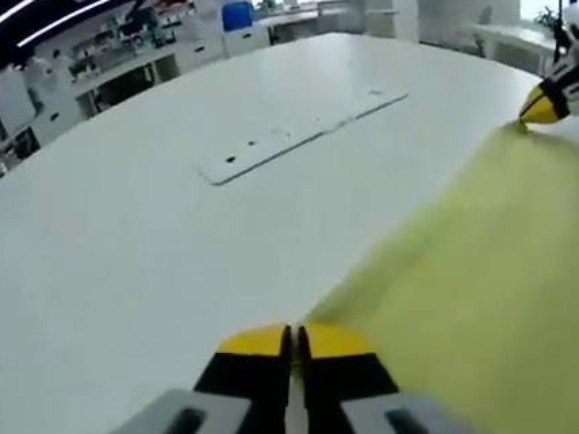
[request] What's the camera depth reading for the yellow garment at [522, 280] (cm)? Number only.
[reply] 13
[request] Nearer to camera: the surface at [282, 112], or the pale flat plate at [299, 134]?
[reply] pale flat plate at [299, 134]
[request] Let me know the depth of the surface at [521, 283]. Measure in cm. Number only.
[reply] 13
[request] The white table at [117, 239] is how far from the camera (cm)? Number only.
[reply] 22
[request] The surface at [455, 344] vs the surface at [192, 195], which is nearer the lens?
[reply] surface at [455, 344]
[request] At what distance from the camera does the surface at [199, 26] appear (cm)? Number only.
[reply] 175
